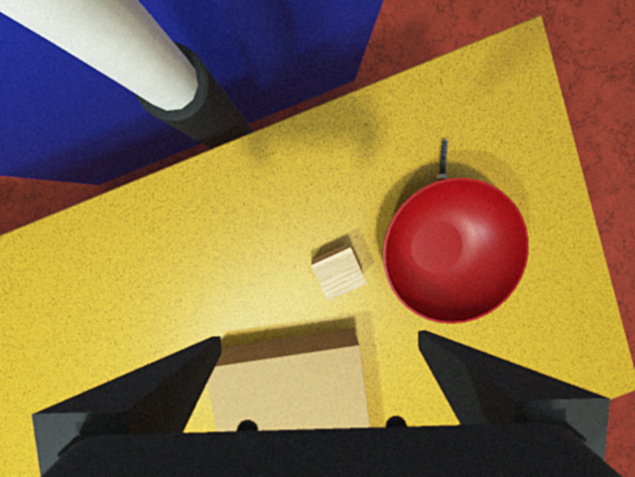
Prompt: Give me the depth of the bolt located at [443, 161].
Response: The camera is 35.2 centimeters from the bolt located at [443, 161].

Prompt: The spot at pixel [627, 329] is how far from the camera?
Response: Close to 131.8 centimeters.

Prompt: Estimate depth: the spot at pixel [565, 207].
Response: 37.3 centimeters from the camera.

Prompt: Report the depth value at the bowl located at [455, 250].
Response: 37.2 centimeters from the camera.

Prompt: depth of the spot at pixel [92, 272]
Response: The spot at pixel [92, 272] sits about 36.6 centimeters away.

